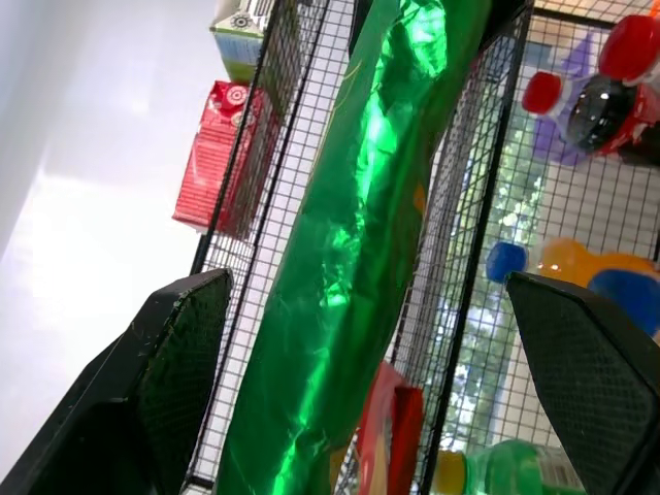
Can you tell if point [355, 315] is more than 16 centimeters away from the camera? no
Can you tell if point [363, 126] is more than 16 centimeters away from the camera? no
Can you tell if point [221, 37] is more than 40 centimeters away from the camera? no
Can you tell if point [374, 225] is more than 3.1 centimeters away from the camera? yes
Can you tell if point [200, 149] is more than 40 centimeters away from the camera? no
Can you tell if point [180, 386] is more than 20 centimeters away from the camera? no
